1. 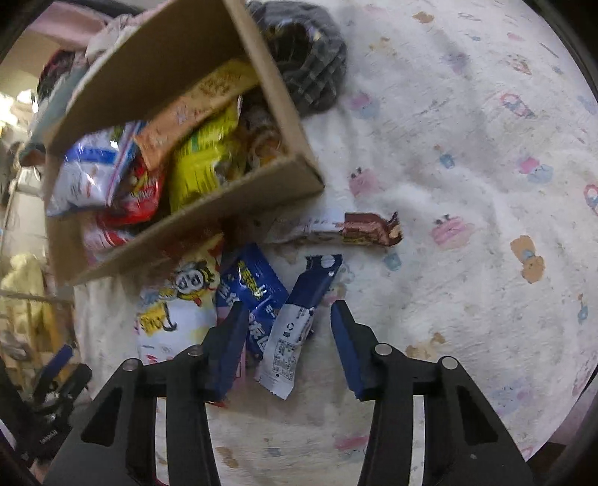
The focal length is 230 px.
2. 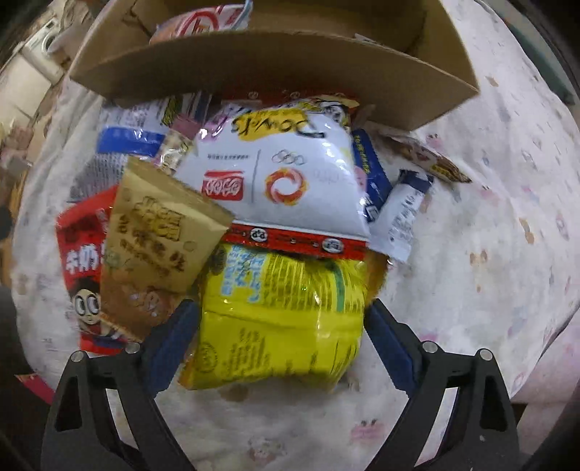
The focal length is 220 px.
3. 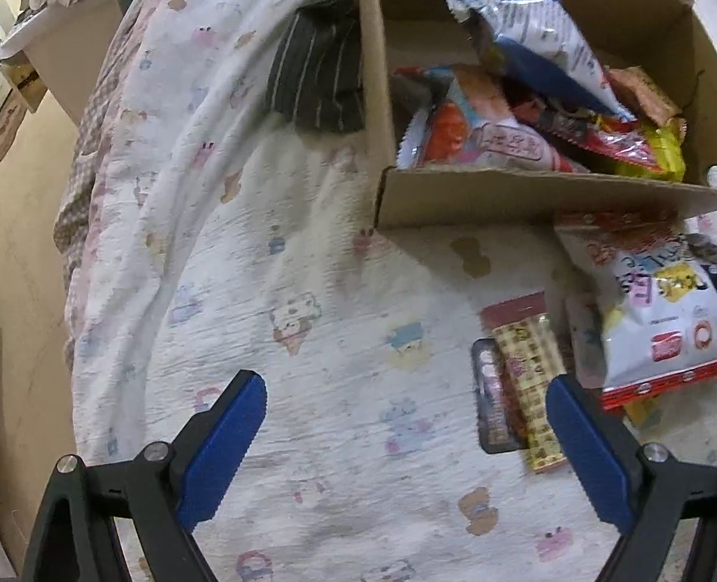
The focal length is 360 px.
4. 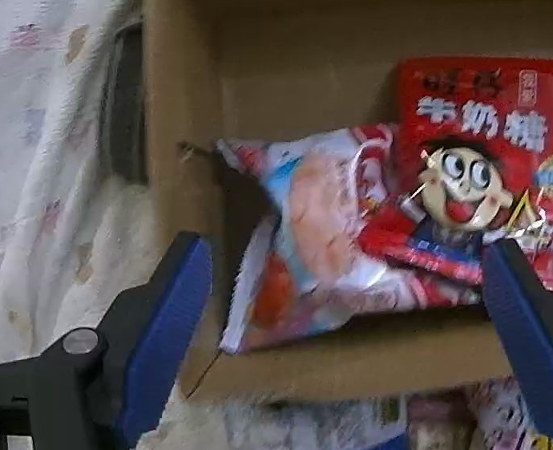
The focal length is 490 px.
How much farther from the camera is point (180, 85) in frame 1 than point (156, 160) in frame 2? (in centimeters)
7.9 centimeters

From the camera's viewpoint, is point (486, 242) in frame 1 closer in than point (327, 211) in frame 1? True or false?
true

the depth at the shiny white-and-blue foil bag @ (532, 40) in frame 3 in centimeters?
roughly 12.2 centimeters

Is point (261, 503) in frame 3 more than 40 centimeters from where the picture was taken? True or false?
false

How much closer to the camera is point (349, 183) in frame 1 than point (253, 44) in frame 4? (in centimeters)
10.1 centimeters

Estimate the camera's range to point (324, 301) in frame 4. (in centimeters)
roughly 20.2 centimeters

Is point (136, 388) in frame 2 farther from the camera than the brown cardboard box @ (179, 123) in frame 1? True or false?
false

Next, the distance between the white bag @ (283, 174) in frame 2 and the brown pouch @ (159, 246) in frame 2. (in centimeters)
roughly 6.5 centimeters

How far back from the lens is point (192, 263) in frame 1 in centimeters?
roughly 13.6 centimeters

